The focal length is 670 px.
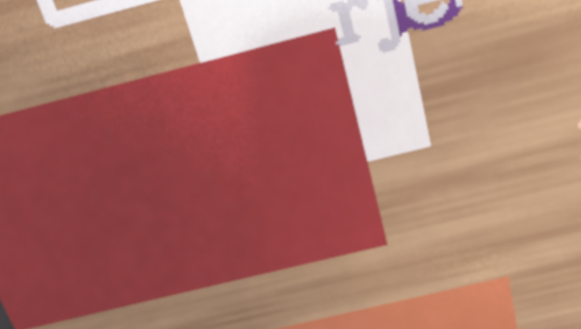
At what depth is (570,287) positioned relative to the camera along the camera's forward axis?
0.343 feet

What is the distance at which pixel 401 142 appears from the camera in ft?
0.318

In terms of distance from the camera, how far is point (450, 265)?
104 mm

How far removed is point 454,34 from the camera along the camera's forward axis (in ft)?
0.301

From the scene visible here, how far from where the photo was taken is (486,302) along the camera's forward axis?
4.16 inches

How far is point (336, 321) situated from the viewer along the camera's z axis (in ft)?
0.353

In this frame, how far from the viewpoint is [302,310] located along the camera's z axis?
107 mm
